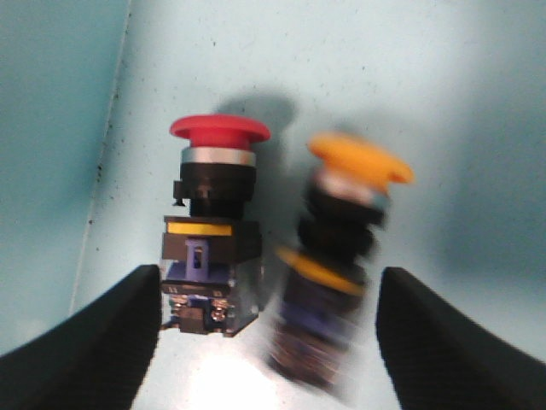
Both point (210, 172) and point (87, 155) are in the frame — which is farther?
point (87, 155)

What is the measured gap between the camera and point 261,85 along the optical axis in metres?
0.190

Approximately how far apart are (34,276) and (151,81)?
10.1cm

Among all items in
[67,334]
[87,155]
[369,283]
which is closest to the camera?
[67,334]

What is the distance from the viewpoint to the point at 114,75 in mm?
201

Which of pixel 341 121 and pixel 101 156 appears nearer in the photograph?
pixel 341 121

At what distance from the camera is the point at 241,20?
0.633ft

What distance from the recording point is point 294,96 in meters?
0.186

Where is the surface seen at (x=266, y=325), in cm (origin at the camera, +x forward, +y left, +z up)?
(18.4, 0.1, -5.7)

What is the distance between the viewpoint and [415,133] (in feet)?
0.569

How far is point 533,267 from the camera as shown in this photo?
0.161 metres

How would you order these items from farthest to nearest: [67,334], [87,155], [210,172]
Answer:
1. [87,155]
2. [210,172]
3. [67,334]

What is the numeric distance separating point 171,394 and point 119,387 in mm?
115

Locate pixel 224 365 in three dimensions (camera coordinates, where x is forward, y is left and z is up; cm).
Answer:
(18.7, 2.0, -7.5)

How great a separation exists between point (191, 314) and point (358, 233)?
0.207 ft

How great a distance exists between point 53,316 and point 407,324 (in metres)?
0.163

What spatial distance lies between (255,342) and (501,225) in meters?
0.112

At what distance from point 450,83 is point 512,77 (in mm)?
22

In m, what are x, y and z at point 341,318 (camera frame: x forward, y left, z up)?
(0.134, -0.023, -0.039)

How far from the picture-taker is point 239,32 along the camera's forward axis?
193 mm

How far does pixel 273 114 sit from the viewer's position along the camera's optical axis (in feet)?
0.615

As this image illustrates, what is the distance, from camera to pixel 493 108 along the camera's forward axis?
167mm

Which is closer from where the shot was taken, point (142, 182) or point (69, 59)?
point (69, 59)
